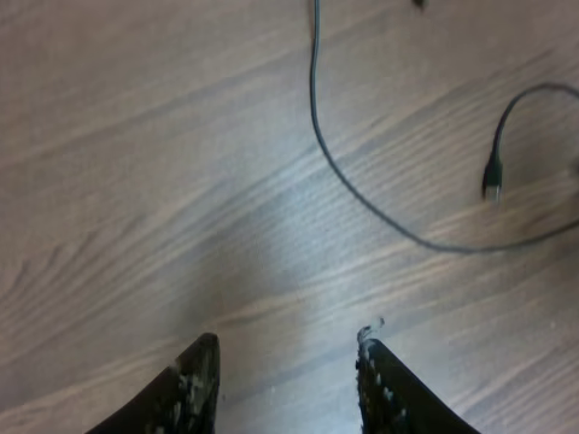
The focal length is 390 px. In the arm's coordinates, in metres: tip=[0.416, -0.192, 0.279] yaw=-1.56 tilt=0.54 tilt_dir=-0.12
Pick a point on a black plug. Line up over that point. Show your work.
Black plug: pixel (493, 169)
Going straight down, the gripper lands at: (272, 275)
Offset right in the picture ≈ 0.220 m
Offset up in the picture ≈ 0.107 m
Picture right, in the arm's axes = (cos(yaw), sin(yaw)) = (cos(-1.56), sin(-1.56)) = (0.011, -1.000)
Picture up, in the arm's axes = (-sin(yaw), cos(yaw)) = (1.000, 0.011)
Move = offset right × picture right + offset up × picture up = 0.220 × (0.011, -1.000) + 0.107 × (1.000, 0.011) = (0.109, -0.219) m
Target = tip + move = (0.416, -0.192) + (0.109, -0.219) = (0.525, -0.411) m
Length of the move = √(0.109² + (-0.219)²) = 0.245 m
Lined up before the move (within 0.02 m)? 0.245 ≥ 0.02, so no
